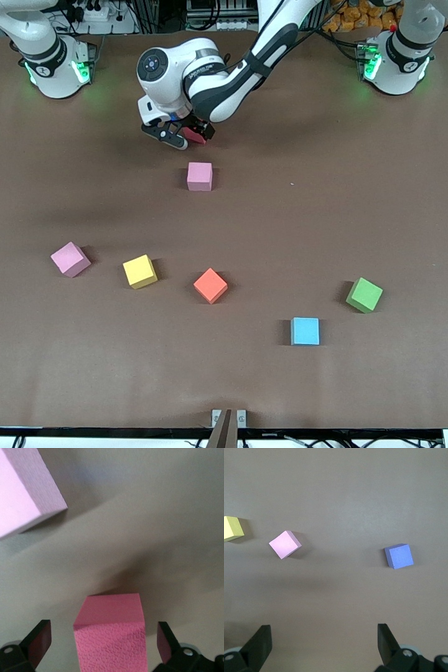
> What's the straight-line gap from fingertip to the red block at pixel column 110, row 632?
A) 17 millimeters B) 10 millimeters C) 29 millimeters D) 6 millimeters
C) 29 millimeters
